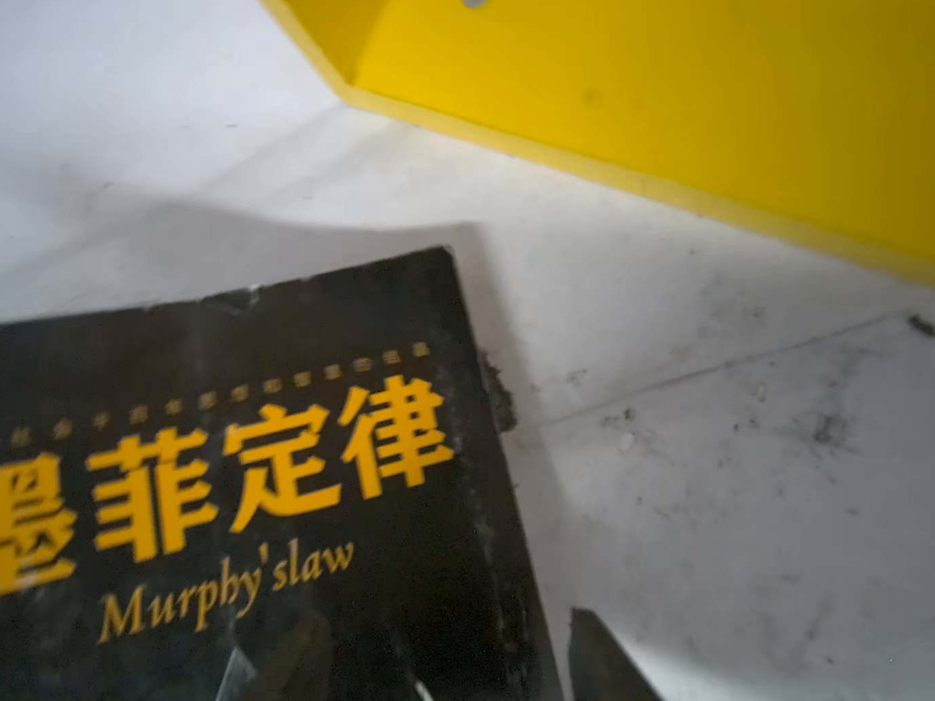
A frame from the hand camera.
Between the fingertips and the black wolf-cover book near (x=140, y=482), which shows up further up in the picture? The black wolf-cover book near (x=140, y=482)
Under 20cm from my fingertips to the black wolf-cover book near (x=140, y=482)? Yep
